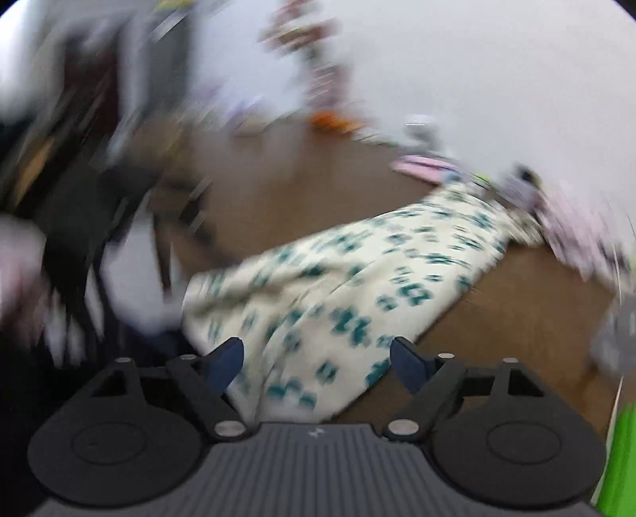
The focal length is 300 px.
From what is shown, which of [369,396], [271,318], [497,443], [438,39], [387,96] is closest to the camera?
[497,443]

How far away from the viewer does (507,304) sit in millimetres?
275

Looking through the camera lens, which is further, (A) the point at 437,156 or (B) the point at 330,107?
(B) the point at 330,107

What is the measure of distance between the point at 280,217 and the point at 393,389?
261 millimetres

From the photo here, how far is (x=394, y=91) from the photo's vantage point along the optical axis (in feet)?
2.796

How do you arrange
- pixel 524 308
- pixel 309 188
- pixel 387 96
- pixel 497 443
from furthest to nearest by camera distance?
1. pixel 387 96
2. pixel 309 188
3. pixel 524 308
4. pixel 497 443

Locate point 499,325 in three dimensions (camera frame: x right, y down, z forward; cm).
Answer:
(17.6, 5.2, 24.8)

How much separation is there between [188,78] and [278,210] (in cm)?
289.7

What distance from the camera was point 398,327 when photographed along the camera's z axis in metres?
0.234

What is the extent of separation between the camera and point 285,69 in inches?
48.39

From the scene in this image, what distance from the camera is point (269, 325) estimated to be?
229 mm

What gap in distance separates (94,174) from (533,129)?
0.876 metres

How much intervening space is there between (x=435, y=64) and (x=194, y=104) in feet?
7.590

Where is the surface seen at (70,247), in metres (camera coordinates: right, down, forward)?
(-0.209, -0.021, 0.184)

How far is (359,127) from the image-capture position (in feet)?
3.218

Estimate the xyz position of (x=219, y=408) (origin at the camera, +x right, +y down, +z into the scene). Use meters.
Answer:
(-0.025, 0.034, 0.065)

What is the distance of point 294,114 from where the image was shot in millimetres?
1150

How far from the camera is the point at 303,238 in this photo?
339 mm

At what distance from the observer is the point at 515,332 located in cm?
24.0

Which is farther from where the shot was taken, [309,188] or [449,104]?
[449,104]

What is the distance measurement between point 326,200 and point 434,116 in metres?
0.619

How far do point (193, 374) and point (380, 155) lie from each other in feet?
2.467

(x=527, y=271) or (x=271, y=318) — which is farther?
(x=527, y=271)
